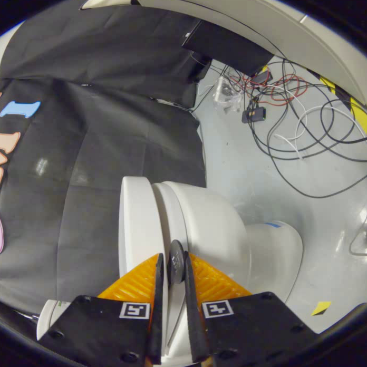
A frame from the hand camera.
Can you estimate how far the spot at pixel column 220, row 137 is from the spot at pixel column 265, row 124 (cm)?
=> 28.9
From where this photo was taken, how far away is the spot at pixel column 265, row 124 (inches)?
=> 19.1
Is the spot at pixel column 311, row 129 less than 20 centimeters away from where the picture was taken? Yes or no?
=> no
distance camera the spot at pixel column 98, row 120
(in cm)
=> 79.9
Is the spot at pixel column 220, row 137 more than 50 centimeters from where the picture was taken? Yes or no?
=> yes
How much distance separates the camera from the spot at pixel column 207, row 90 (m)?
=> 0.885
